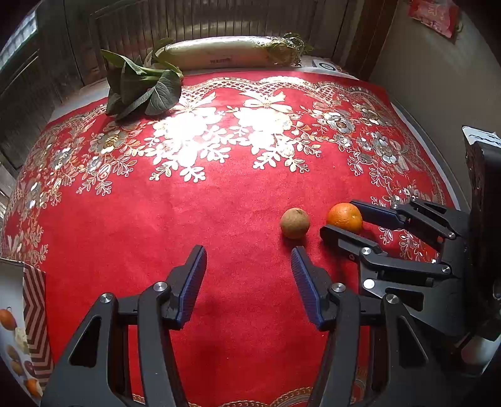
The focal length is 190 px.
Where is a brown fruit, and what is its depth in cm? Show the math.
Location: (295, 223)
Edges: (287, 238), (302, 209)
Apparent size = √((302 - 287)² + (238 - 209)²) = 33 px
Real size ≈ 2.6 cm
Distance = focal length × real size / apparent size = 190 × 2.6 / 33 = 15.0 cm
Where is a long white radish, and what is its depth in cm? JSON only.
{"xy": [225, 56], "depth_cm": 28.2}
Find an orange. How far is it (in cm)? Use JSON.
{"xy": [344, 217], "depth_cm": 14.5}
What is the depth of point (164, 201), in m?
0.17
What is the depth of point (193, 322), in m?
0.12
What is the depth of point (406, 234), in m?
0.17
